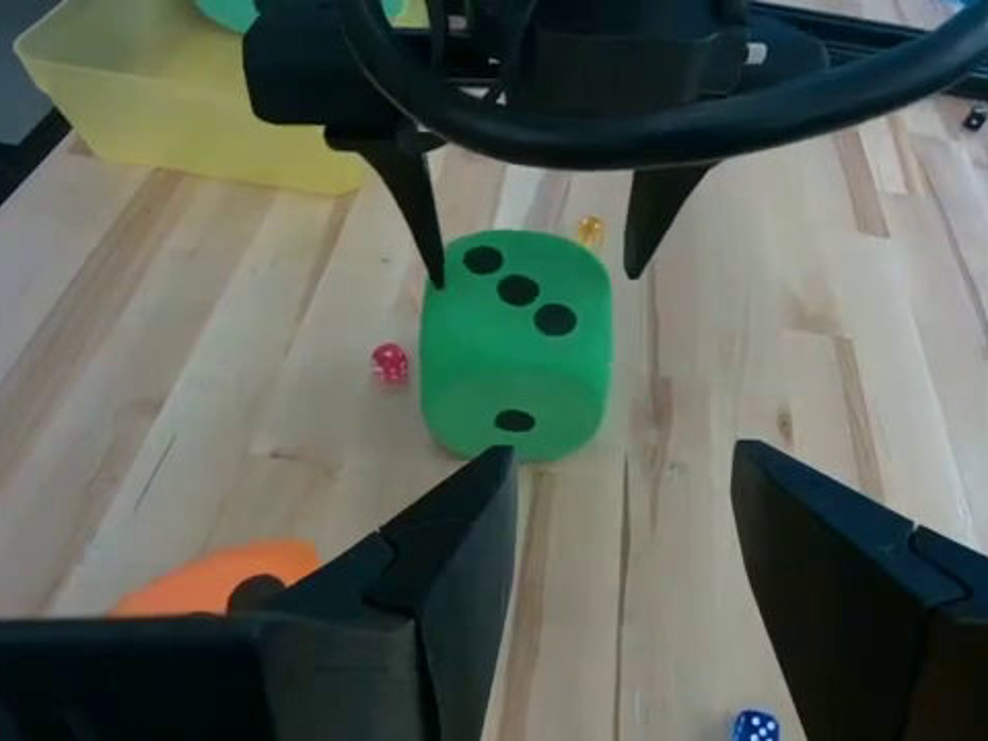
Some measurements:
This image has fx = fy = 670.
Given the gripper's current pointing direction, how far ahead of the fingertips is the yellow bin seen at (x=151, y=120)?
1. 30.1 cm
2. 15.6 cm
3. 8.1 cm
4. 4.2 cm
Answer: 1
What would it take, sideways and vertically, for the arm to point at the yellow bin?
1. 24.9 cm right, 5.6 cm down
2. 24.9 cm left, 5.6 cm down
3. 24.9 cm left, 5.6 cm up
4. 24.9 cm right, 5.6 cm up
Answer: 3
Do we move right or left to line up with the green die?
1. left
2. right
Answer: 1
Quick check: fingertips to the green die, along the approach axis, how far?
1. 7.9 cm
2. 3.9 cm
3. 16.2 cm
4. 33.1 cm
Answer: 3
